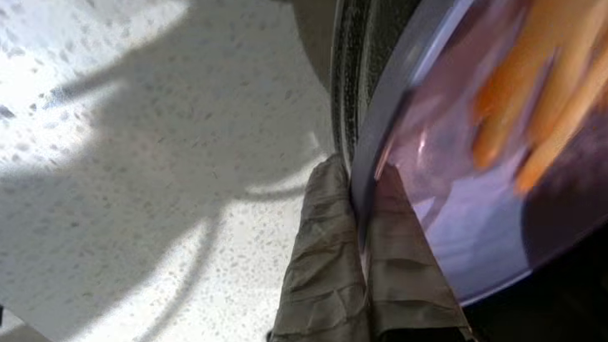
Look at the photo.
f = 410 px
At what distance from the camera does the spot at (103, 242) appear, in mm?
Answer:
183mm.
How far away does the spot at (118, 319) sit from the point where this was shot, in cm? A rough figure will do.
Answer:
21cm.
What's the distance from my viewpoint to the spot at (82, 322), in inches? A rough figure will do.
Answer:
8in.
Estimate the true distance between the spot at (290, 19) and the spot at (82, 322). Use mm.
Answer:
178mm.
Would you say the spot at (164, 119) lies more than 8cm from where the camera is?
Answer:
Yes.
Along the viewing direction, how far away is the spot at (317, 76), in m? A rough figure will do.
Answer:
0.17m.
